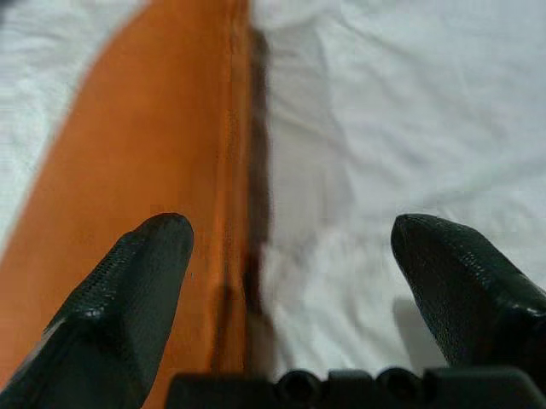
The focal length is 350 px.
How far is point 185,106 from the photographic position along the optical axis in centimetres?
21.1

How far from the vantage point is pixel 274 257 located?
0.217 meters

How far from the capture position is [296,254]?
21.0cm

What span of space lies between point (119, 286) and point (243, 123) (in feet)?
0.593

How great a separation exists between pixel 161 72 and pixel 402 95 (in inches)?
6.84

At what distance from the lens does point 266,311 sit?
0.588ft

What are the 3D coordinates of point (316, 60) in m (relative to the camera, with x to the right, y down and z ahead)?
(0.042, -0.133, 0.325)

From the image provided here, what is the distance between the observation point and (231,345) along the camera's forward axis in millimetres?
161

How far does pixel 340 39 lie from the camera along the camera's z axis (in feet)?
1.064

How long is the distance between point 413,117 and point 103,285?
9.36 inches

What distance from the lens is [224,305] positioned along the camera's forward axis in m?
0.163

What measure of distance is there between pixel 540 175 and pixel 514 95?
0.076m

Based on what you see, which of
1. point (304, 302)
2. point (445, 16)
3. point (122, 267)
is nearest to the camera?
point (122, 267)

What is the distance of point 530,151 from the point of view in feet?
0.634

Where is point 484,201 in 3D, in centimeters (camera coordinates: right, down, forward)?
(10.8, 0.0, 17.5)

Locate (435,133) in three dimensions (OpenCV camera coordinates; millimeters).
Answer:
(109, -46, 231)

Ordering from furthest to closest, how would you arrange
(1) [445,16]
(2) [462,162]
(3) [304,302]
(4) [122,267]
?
(1) [445,16] → (2) [462,162] → (3) [304,302] → (4) [122,267]

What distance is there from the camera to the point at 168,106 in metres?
0.211

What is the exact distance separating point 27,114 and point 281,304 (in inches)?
21.28

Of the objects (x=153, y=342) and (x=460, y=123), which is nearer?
(x=153, y=342)

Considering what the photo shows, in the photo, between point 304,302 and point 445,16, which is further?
point 445,16

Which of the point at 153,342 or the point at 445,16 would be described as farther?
the point at 445,16
